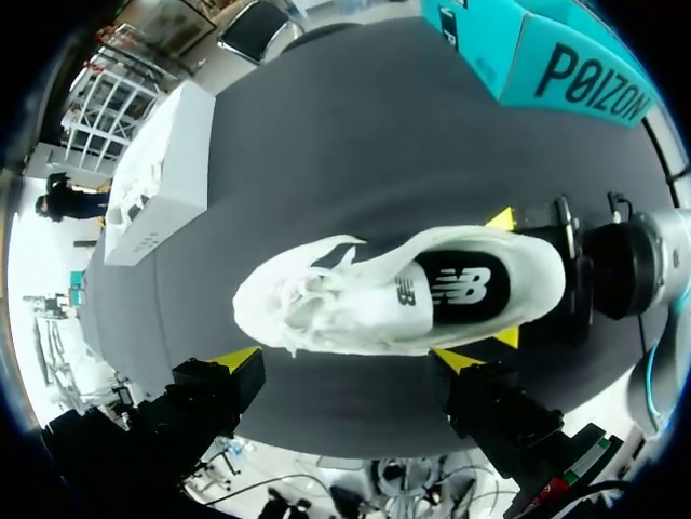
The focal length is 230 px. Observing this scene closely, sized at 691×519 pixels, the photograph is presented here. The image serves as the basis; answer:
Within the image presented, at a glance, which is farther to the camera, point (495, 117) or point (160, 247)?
point (160, 247)

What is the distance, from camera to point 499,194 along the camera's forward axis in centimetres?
19.4

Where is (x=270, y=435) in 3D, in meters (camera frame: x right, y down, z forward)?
(-0.119, 0.267, 0.271)

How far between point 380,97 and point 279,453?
1869mm

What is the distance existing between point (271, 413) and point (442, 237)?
1.045 feet

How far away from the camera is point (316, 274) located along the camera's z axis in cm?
16.0

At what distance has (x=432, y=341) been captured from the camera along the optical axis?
0.448 ft

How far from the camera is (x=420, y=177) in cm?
22.1

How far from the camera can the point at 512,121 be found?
0.184m

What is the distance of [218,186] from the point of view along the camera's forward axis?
0.308 metres

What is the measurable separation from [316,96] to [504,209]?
28.8 centimetres

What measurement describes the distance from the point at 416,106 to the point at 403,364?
11.87 inches

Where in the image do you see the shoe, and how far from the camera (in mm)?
(378,297), 149 mm

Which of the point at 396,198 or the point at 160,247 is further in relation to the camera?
the point at 160,247

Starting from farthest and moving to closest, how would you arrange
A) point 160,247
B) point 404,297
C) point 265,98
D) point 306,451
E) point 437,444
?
point 160,247
point 265,98
point 306,451
point 437,444
point 404,297

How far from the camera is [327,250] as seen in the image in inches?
7.92

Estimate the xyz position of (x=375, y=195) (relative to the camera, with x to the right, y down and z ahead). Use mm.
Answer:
(31, -75, 235)

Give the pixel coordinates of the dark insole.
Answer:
(464,290)

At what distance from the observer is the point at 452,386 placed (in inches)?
2.93
